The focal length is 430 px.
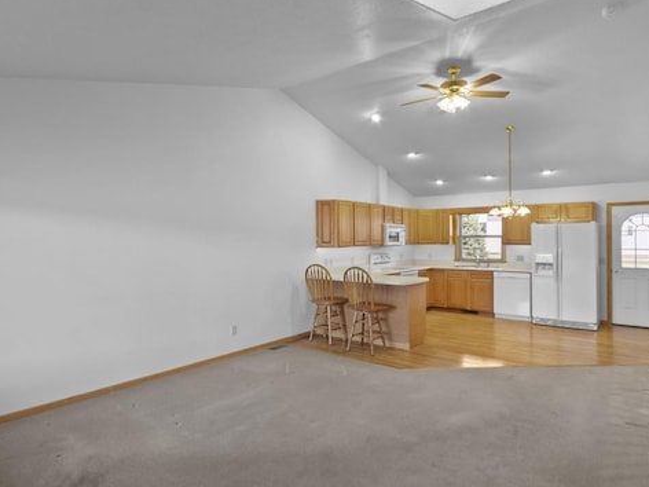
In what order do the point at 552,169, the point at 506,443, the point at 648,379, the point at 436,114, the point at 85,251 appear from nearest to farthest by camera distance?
the point at 506,443
the point at 85,251
the point at 648,379
the point at 436,114
the point at 552,169

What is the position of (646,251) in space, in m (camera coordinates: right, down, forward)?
(4.70, 0.10, 6.86)

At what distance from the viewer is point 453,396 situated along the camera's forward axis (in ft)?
12.7

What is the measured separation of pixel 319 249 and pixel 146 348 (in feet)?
9.40

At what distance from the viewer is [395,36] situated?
3379 mm

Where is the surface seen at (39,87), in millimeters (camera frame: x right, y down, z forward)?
(-2322, -1270, 3300)

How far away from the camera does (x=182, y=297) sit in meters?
4.40

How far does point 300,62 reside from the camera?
391cm

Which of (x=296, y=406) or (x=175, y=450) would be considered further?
(x=296, y=406)

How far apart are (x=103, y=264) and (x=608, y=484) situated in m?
3.88

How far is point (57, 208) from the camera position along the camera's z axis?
11.2 ft

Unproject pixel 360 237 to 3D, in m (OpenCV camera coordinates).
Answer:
(0.54, -0.10, 6.75)

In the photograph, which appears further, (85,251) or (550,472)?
(85,251)

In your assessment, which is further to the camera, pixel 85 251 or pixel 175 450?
pixel 85 251

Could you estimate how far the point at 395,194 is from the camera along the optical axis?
8.51 meters

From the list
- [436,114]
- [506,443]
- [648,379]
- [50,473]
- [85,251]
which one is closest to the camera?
[50,473]

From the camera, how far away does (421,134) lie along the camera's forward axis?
6159 millimetres

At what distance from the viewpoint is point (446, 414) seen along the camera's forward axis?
3.49 m

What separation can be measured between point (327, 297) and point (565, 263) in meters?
3.76

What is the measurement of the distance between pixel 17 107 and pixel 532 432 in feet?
14.9

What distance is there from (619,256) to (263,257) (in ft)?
18.0

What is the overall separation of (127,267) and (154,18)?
227 centimetres

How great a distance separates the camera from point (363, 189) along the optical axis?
7223mm
